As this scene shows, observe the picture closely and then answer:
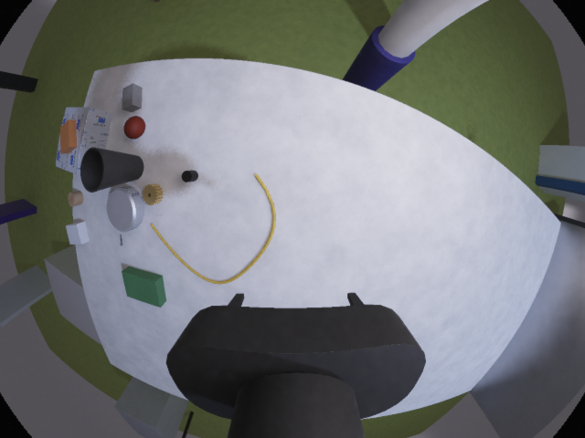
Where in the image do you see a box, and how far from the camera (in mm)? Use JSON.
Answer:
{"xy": [144, 286], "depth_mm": 338}

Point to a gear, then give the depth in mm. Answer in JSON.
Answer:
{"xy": [152, 194], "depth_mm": 309}

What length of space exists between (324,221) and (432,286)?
301 mm

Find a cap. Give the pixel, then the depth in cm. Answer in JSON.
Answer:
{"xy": [189, 176], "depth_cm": 29.8}

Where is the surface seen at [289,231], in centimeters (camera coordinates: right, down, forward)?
(-0.5, 2.0, 34.8)

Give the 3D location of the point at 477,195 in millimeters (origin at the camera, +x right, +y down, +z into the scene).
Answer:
(408, -51, 339)

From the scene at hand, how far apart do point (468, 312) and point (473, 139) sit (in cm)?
142.4

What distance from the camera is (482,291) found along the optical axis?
0.399 m

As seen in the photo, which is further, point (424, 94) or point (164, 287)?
point (424, 94)

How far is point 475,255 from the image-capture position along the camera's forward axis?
37.1 centimetres

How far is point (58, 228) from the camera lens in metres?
1.199

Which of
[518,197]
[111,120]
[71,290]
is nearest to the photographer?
[111,120]

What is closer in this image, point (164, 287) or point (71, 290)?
point (164, 287)

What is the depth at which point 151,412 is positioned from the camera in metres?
0.671

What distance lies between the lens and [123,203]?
29.6 cm

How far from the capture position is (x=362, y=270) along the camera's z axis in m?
0.367

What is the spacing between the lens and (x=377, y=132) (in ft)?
1.029

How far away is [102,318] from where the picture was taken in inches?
15.75

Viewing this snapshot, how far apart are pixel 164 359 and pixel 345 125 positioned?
0.709m

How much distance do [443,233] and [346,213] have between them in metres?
0.223

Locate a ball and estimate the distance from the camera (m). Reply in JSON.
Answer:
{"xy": [134, 127], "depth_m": 0.265}

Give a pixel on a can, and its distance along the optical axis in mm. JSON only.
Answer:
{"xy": [125, 208], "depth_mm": 298}

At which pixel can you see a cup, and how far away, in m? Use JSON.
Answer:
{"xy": [113, 169], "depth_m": 0.229}
